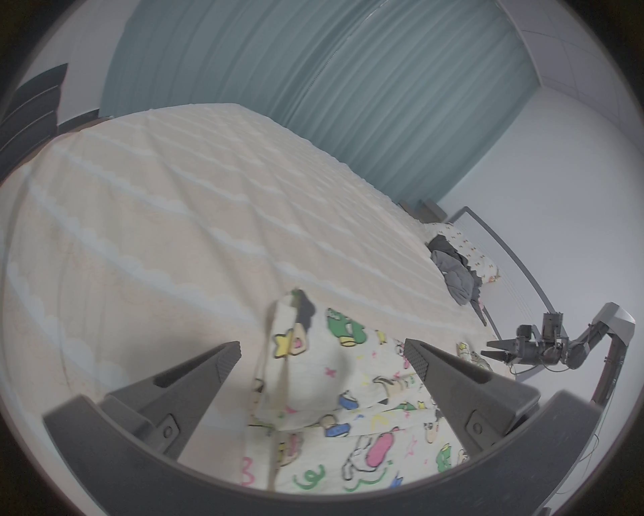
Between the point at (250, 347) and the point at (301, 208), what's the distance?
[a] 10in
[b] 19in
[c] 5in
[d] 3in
a
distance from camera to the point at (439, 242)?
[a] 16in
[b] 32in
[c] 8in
b
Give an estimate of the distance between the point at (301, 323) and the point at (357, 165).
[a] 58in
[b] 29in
a
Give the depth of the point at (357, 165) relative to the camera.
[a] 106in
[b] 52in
b
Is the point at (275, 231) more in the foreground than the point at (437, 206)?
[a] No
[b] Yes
b
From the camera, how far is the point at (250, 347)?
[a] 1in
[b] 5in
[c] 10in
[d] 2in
b
